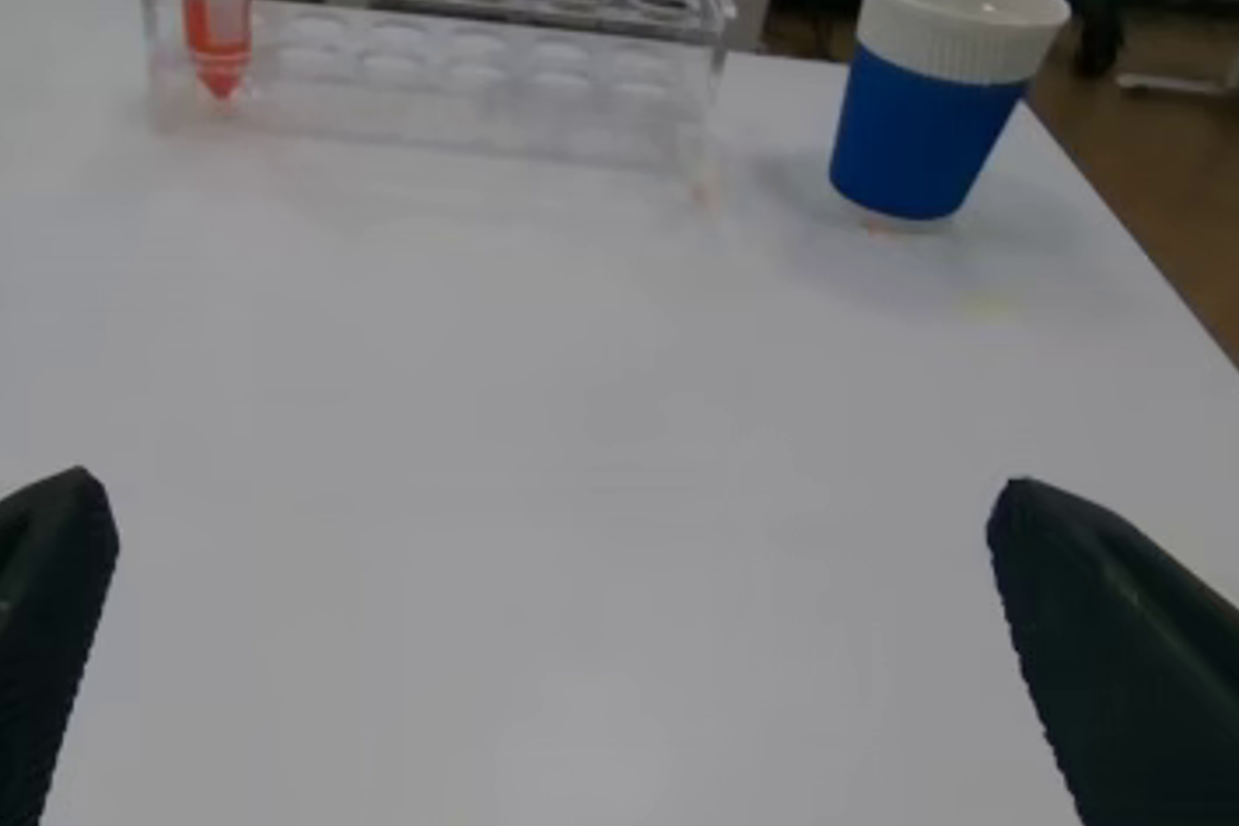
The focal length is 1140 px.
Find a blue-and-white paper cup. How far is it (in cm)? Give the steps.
Location: (960, 22)
Edges: (851, 76), (1012, 106)
Size in pixels = √((1012 - 851)² + (106 - 76)²) = 164 px
Actual size ≈ 6.3 cm
Distance from the camera = focal length × actual size / size in pixels = 1140 × 6.3 / 164 = 43.8 cm
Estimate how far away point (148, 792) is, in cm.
26.1
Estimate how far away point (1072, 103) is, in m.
2.60
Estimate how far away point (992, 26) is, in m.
0.41
